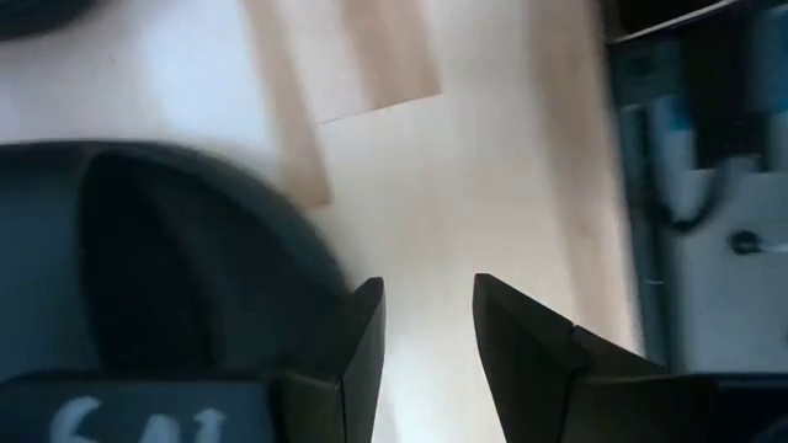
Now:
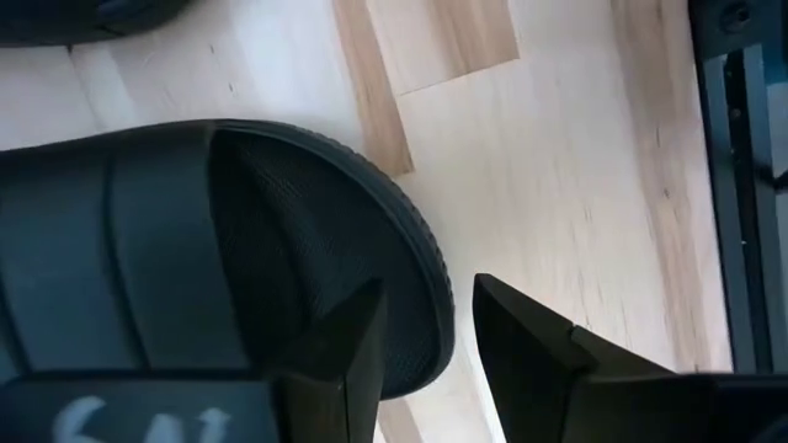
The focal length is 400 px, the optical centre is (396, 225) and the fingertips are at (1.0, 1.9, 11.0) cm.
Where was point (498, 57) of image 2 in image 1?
[420, 91]
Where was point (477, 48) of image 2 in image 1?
[398, 81]
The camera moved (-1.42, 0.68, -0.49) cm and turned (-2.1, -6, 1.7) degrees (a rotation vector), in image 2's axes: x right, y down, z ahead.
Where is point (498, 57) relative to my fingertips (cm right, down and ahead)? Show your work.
Match in image 1: (420, 91)
Lens distortion: small
With the camera's turn undone = (420, 91) rotated by (2.1, 6, -1.7) degrees = (459, 72)
Disparity in x = 459 - 498 = -39 px
Pixels from centre = 459 - 396 = 63 px
Depth = (focal length * move right - pixels from centre * move ahead) / disparity = (400 * (-1.42) - 63 * (-0.49)) / (-39) = (-568 - (-30.87)) / (-39) = -537.13 / (-39) = 13.8 cm
Right of the camera = (x - centre x) * depth / focal length = (498 - 396) * 13.8 / 400 = 3.5 cm
Down from the camera = (y - centre y) * depth / focal length = (57 - 225) * 13.8 / 400 = -5.8 cm
Offset = (right, down, depth) - fingertips = (3.5, -5.8, 13.8) - (1.0, 1.9, 11.0) = (2.5, -7.7, 2.8) cm
Is that point where the fingertips would close? no
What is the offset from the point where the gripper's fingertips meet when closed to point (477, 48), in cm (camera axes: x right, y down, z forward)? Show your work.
Match in image 1: (398, 81)
Lens distortion: small
With the camera's turn undone = (398, 81) rotated by (2.1, 6, -1.7) degrees = (436, 63)
Disparity in x = 436 - 477 = -41 px
Pixels from centre = 436 - 396 = 40 px
Depth = (focal length * move right - pixels from centre * move ahead) / disparity = (400 * (-1.42) - 40 * (-0.49)) / (-41) = (-568 - (-19.6)) / (-41) = -548.4 / (-41) = 13.4 cm
Right of the camera = (x - centre x) * depth / focal length = (477 - 396) * 13.4 / 400 = 2.7 cm
Down from the camera = (y - centre y) * depth / focal length = (48 - 225) * 13.4 / 400 = -5.9 cm
Offset = (right, down, depth) - fingertips = (2.7, -5.9, 13.4) - (1.0, 1.9, 11.0) = (1.7, -7.8, 2.4) cm
Is that point where the fingertips would close? no
